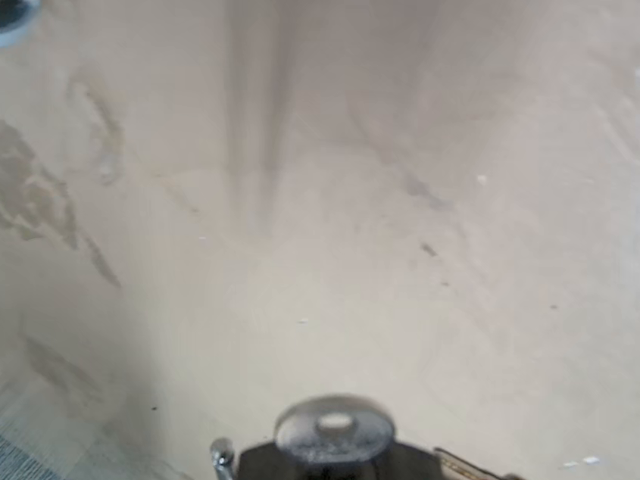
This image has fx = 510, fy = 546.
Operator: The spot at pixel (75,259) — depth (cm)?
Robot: 28.1
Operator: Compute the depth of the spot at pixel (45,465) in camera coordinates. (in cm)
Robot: 73.3
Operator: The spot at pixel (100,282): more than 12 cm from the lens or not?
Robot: yes
